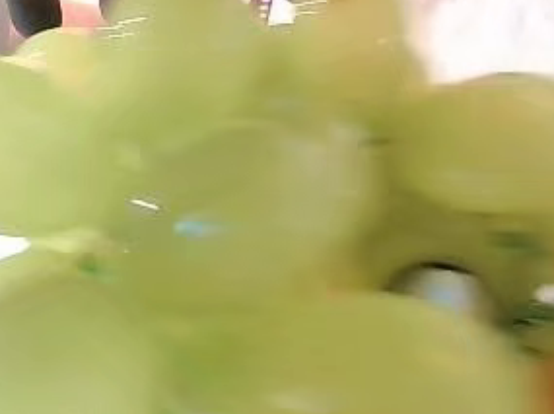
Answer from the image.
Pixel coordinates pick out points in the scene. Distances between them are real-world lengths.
Straight-line distance, the spot at x=185, y=370 to the spot at x=531, y=300: 3 cm.
From the viewpoint of this photo, the spot at x=430, y=109 is 7 cm away.
Looking through the camera, the spot at x=185, y=370 is about 6 cm away.
The spot at x=352, y=0 is at a depth of 7 cm.
The depth of the spot at x=164, y=327 is 6 cm.
